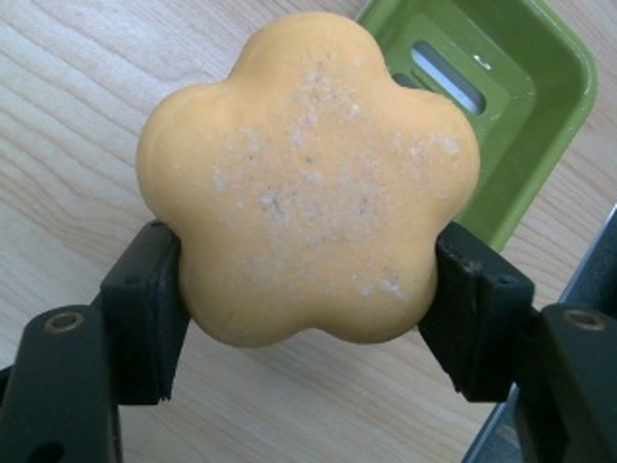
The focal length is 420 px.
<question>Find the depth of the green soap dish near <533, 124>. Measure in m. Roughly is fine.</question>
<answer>0.18m</answer>
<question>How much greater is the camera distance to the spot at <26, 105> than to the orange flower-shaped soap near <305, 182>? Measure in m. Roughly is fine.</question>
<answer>0.07m</answer>
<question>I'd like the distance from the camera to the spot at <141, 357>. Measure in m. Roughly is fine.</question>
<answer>0.07m</answer>
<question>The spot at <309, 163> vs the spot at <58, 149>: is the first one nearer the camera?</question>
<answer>yes</answer>
